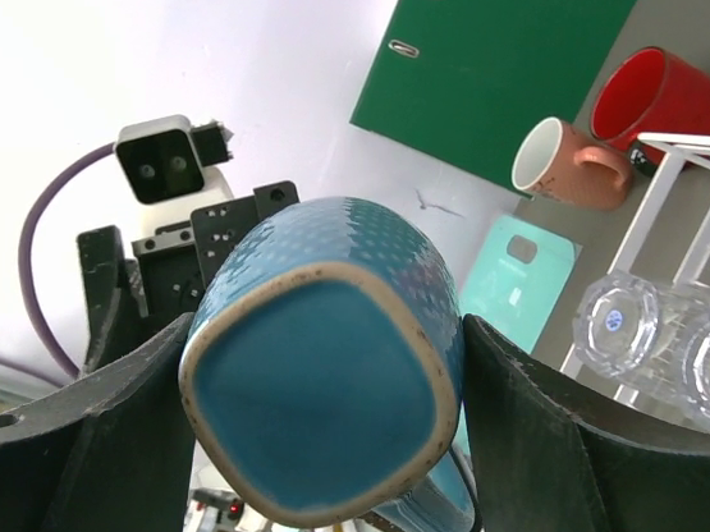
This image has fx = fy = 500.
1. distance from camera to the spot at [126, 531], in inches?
3.1 inches
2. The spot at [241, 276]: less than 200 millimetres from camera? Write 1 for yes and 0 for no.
1
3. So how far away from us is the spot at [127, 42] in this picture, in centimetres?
69.8 centimetres
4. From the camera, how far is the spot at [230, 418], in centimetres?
10.0 centimetres
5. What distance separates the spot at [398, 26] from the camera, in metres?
0.656 metres
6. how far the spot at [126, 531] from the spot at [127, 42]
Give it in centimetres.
77.2 centimetres
